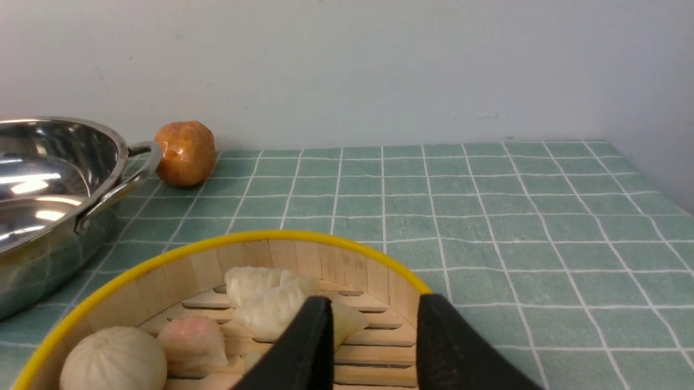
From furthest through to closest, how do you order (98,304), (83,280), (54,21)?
1. (54,21)
2. (83,280)
3. (98,304)

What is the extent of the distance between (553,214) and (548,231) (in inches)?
1.08

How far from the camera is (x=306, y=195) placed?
0.489 meters

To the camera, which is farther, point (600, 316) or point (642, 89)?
point (642, 89)

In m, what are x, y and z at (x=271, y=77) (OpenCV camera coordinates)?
(-0.093, -0.137, 0.535)

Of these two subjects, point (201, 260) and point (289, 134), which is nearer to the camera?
point (201, 260)

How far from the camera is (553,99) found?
53.8 centimetres

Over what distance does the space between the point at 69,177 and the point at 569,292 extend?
428 millimetres

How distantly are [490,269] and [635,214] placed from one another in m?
0.153

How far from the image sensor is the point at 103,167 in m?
0.415

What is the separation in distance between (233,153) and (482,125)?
28.9 cm

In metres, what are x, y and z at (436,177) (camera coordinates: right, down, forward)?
(0.081, -0.027, 0.504)

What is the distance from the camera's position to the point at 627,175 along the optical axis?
19.10 inches

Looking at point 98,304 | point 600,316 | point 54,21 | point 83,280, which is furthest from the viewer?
point 54,21

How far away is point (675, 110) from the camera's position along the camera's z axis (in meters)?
0.540

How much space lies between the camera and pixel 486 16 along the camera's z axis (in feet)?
1.609

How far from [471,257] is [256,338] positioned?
0.184 m

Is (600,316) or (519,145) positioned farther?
(519,145)

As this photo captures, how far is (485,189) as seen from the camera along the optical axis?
47.9 cm

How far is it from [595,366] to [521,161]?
26.9 cm

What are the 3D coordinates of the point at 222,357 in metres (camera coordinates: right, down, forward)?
(-0.078, 0.089, 0.286)

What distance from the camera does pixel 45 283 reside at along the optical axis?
0.353 meters

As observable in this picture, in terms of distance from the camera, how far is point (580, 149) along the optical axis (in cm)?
53.9
